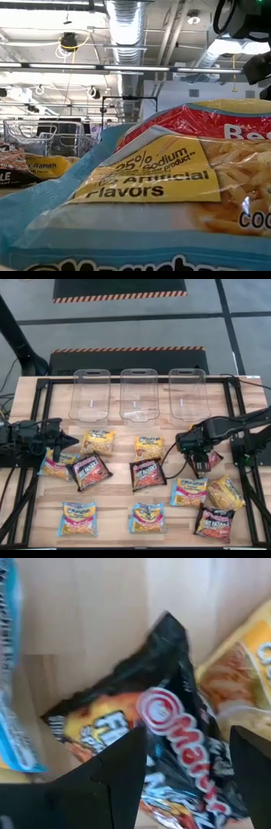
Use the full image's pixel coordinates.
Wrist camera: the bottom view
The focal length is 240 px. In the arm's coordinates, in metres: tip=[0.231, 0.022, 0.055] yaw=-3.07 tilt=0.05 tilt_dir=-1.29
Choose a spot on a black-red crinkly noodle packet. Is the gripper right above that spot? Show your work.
Black-red crinkly noodle packet: pixel (164, 727)
Going straight down, the gripper lands at: (193, 726)
Offset right in the picture ≈ -0.014 m
Offset up in the picture ≈ -0.001 m
Picture right, in the arm's axes = (cos(yaw), sin(yaw)) = (cos(-3.07), sin(-3.07)) = (-0.997, -0.072)
Picture up, in the arm's axes = (-sin(yaw), cos(yaw)) = (0.072, -0.997)
Move = offset right × picture right + offset up × picture up = -0.014 × (-0.997, -0.072) + (-0.001) × (0.072, -0.997) = (0.014, 0.002) m
Goal = tip + move = (0.231, 0.022) + (0.014, 0.002) = (0.245, 0.024) m
Length of the move = √(0.014² + 0.002²) = 0.014 m
Lined up (within 0.02 m)? 0.014 < 0.02, so yes
